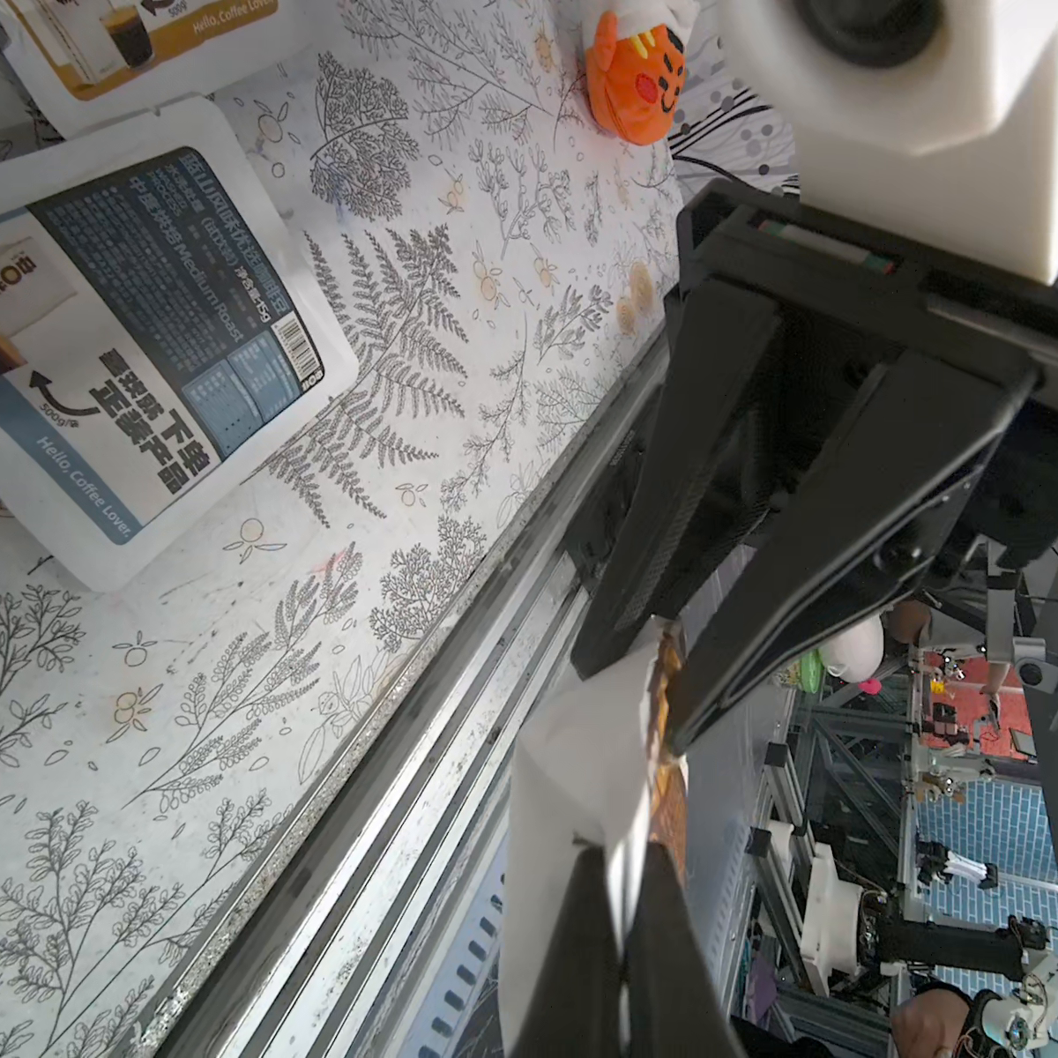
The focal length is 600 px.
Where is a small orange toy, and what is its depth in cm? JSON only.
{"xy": [636, 68], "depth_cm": 39.5}
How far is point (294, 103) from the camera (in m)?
0.238
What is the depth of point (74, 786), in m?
0.176
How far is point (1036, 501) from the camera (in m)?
0.133
